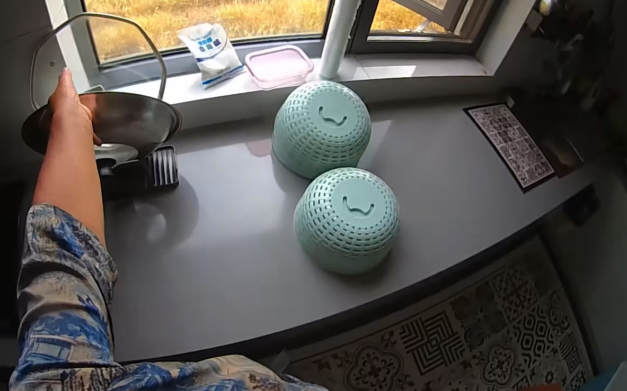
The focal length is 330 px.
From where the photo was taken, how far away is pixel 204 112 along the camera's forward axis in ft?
2.728

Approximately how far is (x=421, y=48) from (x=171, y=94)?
93.7 centimetres

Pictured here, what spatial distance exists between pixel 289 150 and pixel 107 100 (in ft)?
1.419

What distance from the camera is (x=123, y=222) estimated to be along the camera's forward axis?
0.696 meters

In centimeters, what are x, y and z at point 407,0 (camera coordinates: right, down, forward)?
(40.6, -78.9, 113.3)

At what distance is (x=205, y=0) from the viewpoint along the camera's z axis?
3.719 meters

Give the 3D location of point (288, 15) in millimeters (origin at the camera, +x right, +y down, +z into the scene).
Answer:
(-261, -2072, 3368)

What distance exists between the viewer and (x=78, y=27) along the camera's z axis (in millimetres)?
547

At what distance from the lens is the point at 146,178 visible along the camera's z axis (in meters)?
0.727

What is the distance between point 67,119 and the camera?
1.033ft

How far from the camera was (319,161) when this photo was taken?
2.470 ft

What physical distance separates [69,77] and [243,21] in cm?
338.6

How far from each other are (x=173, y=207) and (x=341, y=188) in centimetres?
43.0

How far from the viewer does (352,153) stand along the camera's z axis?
2.501ft

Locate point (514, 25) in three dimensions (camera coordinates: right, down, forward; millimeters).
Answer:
(790, -624, 954)

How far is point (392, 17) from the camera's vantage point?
154.20 inches

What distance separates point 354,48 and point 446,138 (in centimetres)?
84.6
